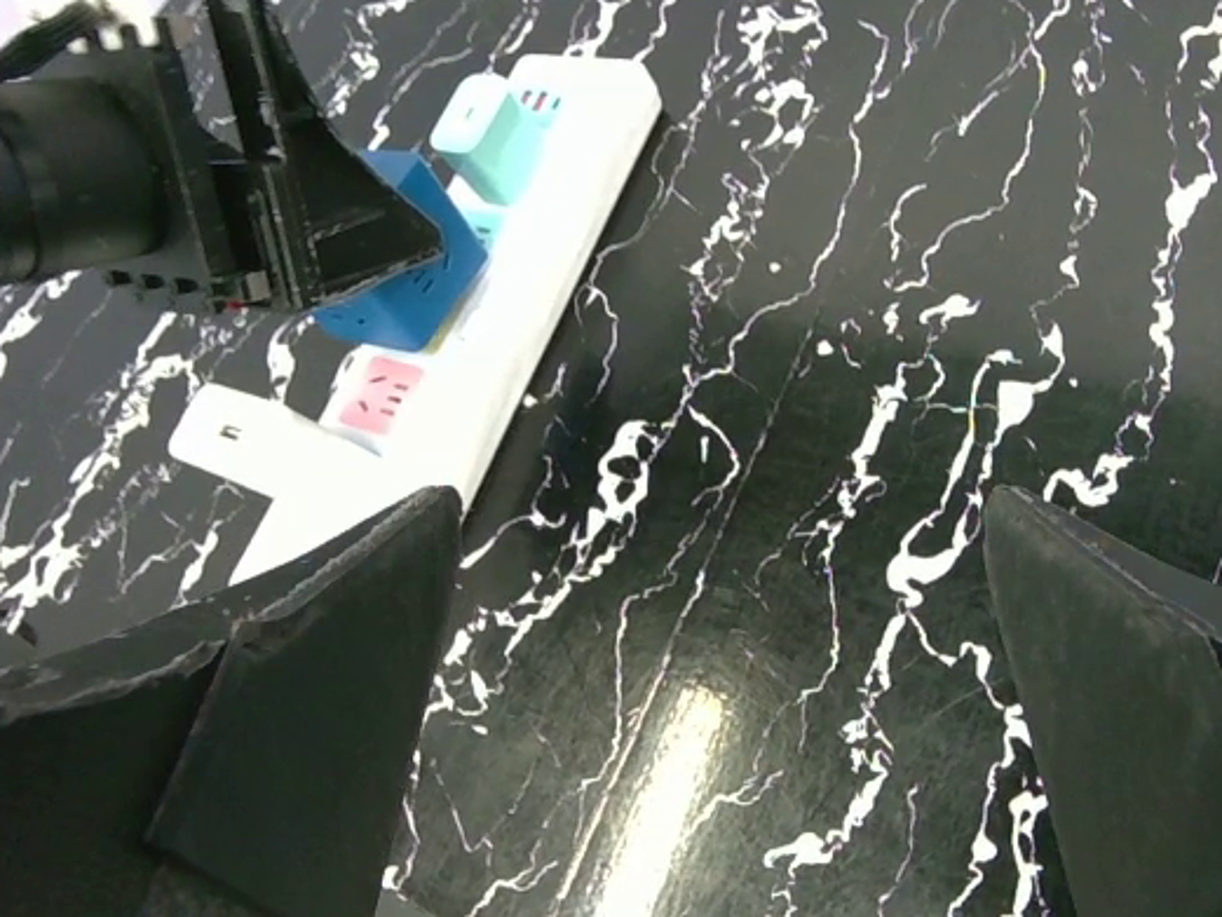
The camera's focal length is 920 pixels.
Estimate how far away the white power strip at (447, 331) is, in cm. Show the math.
True size ≈ 27.0 cm
Edges: (260, 524), (658, 115)
Apparent size = √((658 - 260)² + (524 - 115)²) = 571 px
Distance from the camera = focal length · true size / apparent size = 920 · 27.0 / 571 = 43.5 cm
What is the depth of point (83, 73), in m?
0.277
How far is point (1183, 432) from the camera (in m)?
0.326
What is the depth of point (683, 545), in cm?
36.5
